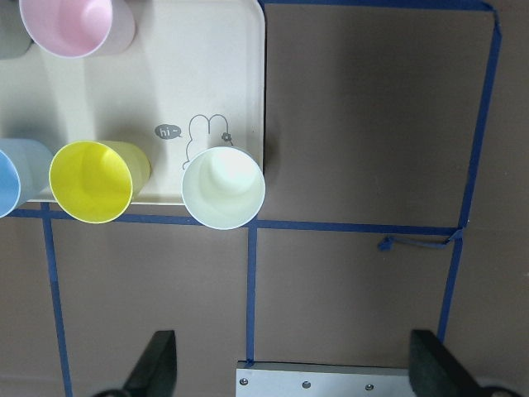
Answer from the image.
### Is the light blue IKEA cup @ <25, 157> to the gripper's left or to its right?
Left, no doubt.

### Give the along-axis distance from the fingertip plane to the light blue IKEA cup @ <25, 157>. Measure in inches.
Approx. 8.6 inches.

